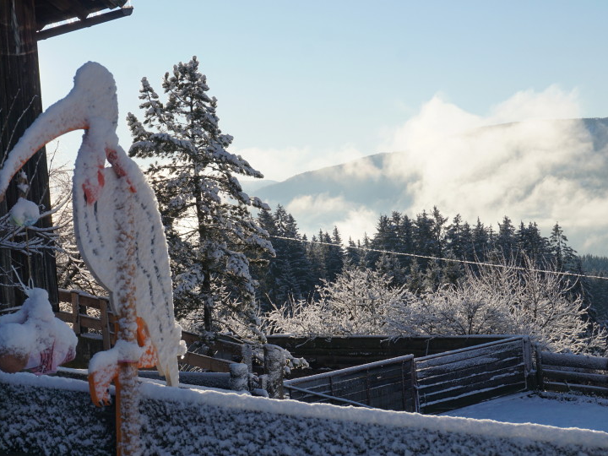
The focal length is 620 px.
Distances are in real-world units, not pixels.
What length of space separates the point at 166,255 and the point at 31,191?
6.18 m

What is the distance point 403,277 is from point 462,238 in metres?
16.8

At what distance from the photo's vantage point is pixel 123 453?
8.37ft

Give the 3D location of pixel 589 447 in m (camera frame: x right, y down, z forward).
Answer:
(0.94, 0.72, 2.08)

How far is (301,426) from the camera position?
235 centimetres

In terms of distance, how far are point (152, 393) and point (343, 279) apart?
87.9 ft

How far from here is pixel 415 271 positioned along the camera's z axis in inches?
1758

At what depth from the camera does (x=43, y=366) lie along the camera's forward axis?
2701 mm

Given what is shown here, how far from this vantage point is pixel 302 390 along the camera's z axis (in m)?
9.97

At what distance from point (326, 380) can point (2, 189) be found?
9.12 m

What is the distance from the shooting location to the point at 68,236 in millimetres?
8291

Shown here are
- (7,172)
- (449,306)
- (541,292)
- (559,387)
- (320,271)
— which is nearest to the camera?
(7,172)

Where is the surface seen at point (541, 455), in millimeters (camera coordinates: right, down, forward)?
(800, 766, 2121)

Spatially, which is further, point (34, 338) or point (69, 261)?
point (69, 261)

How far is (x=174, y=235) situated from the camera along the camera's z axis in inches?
563

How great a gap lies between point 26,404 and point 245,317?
38.1 feet

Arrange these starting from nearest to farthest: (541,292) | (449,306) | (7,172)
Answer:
(7,172)
(449,306)
(541,292)

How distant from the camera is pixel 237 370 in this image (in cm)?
626

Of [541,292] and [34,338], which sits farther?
[541,292]

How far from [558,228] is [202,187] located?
56.9 m

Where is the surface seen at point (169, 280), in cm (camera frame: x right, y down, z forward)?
(-58, 23, 268)

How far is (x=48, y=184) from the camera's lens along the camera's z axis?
835cm

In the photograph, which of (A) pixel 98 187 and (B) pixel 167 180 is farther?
(B) pixel 167 180
